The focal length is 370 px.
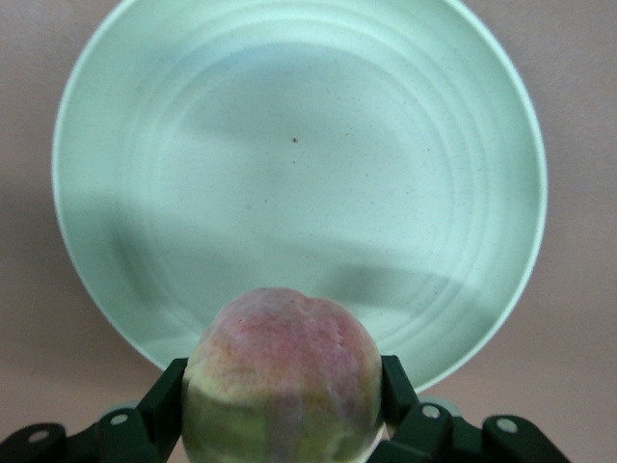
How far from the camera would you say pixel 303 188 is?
18.6cm

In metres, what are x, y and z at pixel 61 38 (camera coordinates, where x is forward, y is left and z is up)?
(0.175, 0.118, 0.092)

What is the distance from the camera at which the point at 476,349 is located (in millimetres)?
180

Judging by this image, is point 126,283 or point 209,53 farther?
point 126,283

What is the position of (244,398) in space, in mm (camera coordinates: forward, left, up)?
(113, 20, -51)

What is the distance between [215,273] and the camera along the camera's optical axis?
0.677 ft

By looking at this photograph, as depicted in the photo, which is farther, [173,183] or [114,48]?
[173,183]

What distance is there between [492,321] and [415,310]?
0.037 m

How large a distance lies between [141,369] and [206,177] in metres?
0.146

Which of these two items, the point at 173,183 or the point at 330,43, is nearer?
the point at 330,43

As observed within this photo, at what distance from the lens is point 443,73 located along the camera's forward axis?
0.511 ft

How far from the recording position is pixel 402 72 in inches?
6.31

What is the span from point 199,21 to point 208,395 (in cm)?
14.8

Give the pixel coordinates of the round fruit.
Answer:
(283, 379)

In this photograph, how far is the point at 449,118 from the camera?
164 mm

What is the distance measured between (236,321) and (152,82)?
0.387 feet

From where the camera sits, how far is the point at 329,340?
126 millimetres

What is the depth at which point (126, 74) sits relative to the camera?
167mm
